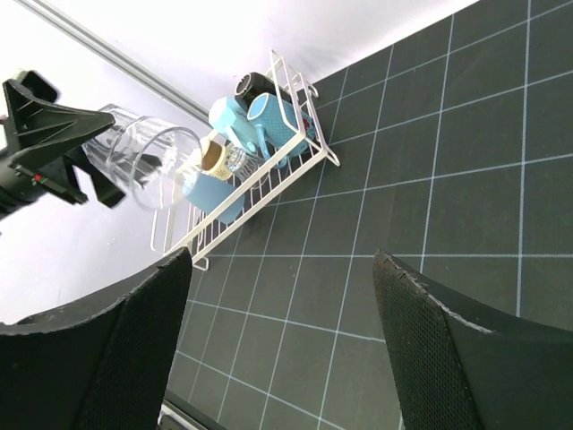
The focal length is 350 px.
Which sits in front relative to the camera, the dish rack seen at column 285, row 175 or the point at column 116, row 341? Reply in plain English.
Between the dish rack seen at column 285, row 175 and the point at column 116, row 341, the one closer to the camera is the point at column 116, row 341.

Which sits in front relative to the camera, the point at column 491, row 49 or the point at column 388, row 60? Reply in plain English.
Between the point at column 491, row 49 and the point at column 388, row 60, the one closer to the camera is the point at column 491, row 49.

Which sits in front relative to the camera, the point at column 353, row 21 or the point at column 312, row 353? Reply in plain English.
Between the point at column 353, row 21 and the point at column 312, row 353, the one closer to the camera is the point at column 312, row 353.

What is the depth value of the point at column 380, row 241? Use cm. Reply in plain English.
The point at column 380, row 241 has a depth from the camera of 48.4 cm.

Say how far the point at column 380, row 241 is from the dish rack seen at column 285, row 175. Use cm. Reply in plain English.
The direct distance between the point at column 380, row 241 and the dish rack seen at column 285, row 175 works out to 25.4 cm.

